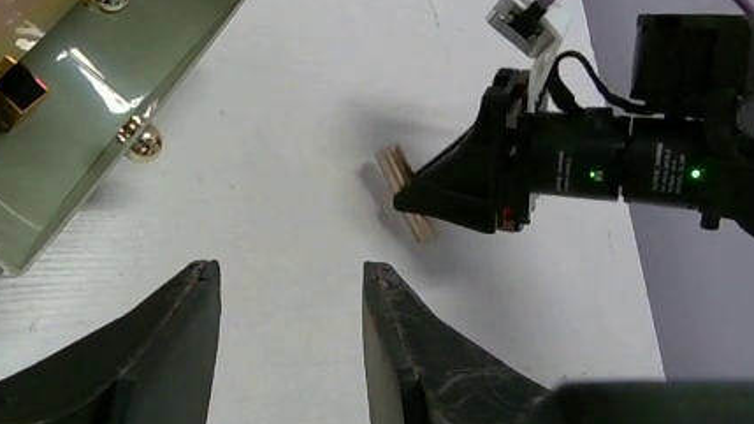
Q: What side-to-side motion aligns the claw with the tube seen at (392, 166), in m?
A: 0.065 metres to the right.
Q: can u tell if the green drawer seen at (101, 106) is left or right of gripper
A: Left.
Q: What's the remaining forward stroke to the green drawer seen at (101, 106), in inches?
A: 6.4 inches.
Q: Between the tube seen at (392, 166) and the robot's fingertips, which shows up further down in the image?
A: The robot's fingertips.
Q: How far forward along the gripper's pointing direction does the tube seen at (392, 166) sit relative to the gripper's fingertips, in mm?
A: 282 millimetres.
